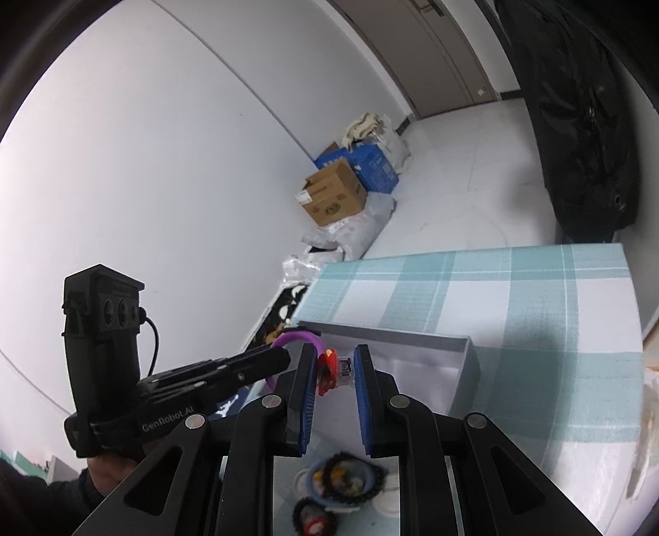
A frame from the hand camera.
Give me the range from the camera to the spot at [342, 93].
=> 144.2 centimetres.
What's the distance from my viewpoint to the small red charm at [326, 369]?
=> The small red charm at [326, 369] sits about 11.2 centimetres away.
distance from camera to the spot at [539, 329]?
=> 16.4 centimetres.
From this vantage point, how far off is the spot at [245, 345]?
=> 111.8 centimetres.
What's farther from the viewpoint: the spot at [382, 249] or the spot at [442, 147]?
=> Looks like the spot at [442, 147].
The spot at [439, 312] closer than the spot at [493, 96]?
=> yep
